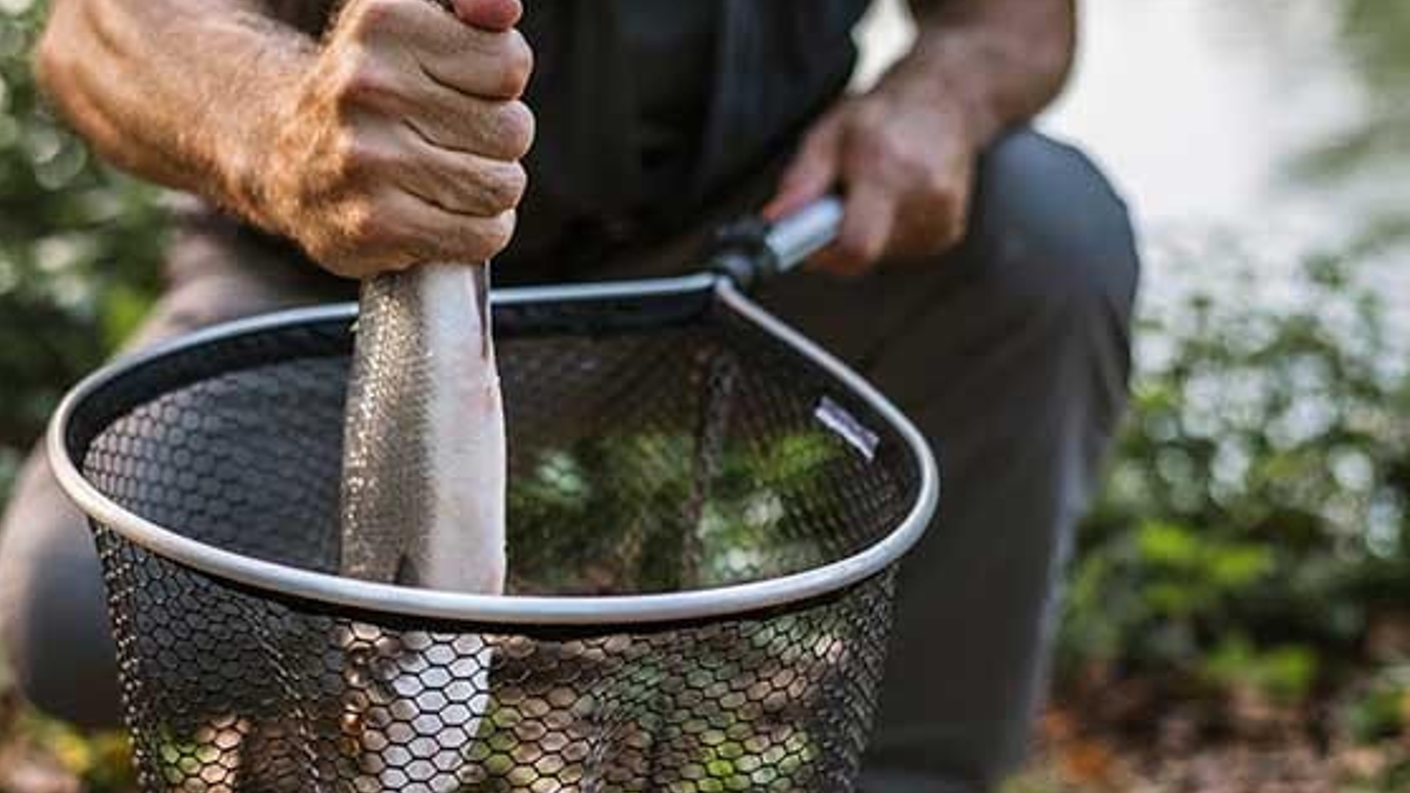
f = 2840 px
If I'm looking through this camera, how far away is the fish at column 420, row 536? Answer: Around 1.3 m.
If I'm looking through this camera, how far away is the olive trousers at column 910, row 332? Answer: Around 1.8 m.
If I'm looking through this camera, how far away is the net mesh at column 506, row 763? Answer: Around 1.5 m.
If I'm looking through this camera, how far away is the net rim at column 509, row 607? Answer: Around 1.2 m.
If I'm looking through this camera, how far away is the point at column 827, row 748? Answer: Around 1.4 m.
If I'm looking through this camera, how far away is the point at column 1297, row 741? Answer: Around 2.2 m.
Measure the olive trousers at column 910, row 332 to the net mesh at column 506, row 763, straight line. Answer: Around 0.5 m.
